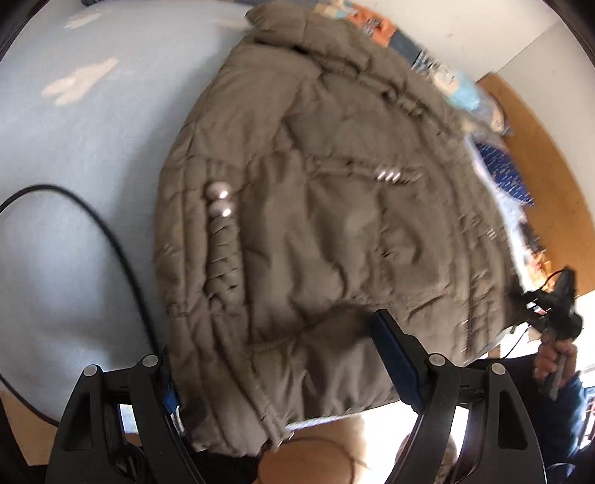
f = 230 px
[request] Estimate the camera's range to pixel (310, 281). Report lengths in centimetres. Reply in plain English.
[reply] I'd estimate 10.5cm.
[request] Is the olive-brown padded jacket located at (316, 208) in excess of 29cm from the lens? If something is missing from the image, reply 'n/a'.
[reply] No
